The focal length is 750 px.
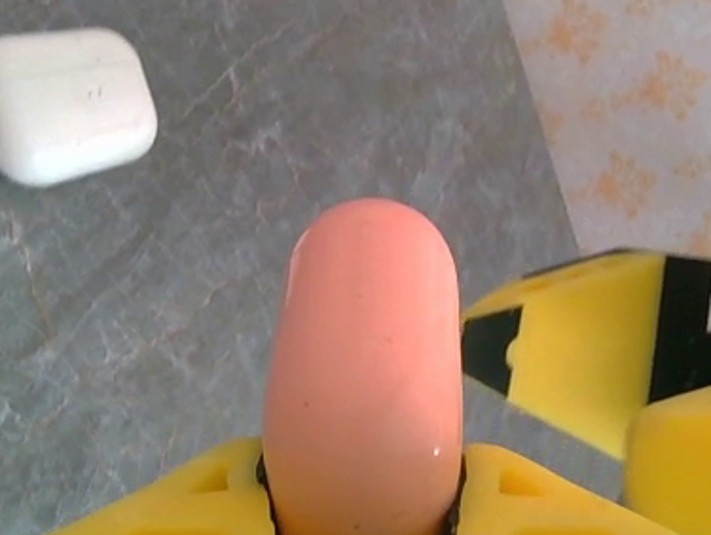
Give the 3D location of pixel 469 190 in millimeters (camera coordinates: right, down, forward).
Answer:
(73, -50, 476)

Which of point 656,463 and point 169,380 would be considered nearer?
point 656,463

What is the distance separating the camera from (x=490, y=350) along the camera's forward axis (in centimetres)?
18.9

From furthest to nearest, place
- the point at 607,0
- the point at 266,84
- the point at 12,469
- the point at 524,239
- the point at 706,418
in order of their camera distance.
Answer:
the point at 607,0, the point at 524,239, the point at 266,84, the point at 12,469, the point at 706,418

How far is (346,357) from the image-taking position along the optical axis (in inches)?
2.87

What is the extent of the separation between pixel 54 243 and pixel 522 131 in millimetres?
422

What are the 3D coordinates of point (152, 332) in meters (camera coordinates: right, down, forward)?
(-0.069, 0.022, 0.254)

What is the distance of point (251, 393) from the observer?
11.33 inches

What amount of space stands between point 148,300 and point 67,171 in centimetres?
5.6

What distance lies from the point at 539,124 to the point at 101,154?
45.6cm

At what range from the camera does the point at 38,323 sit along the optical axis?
0.726ft

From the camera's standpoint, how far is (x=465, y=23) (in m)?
0.526

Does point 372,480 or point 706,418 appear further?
point 706,418

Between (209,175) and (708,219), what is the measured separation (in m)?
0.496

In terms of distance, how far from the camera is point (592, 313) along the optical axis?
194 millimetres

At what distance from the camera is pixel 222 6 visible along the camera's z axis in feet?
1.023

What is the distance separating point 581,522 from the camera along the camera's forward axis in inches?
2.80
